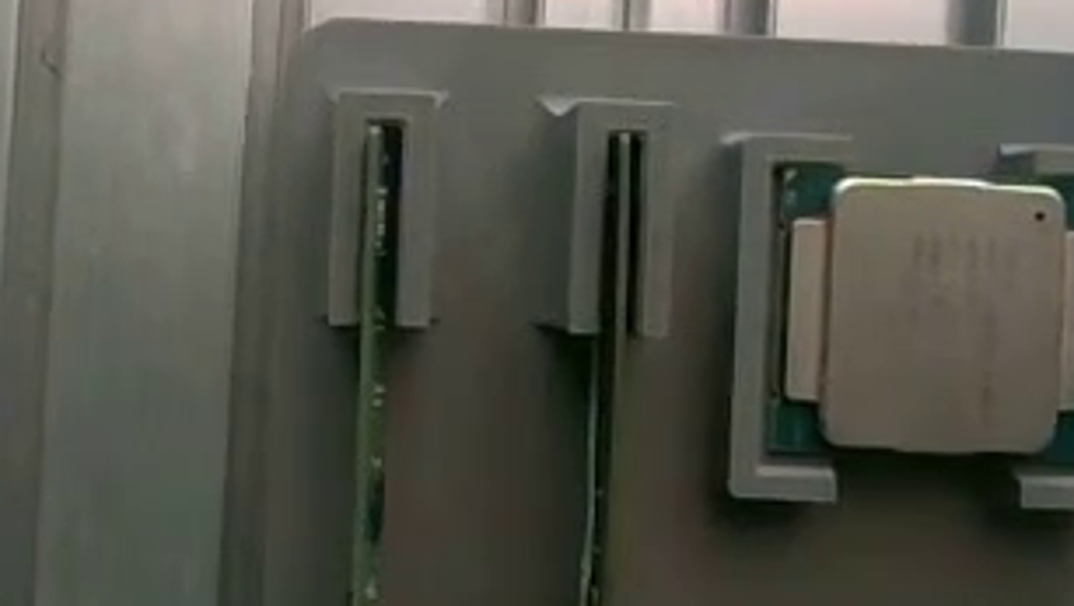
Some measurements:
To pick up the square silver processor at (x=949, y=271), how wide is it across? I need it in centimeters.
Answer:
Just about 3.8 cm.
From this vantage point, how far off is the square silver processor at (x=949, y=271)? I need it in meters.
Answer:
I'd estimate 0.216 m.
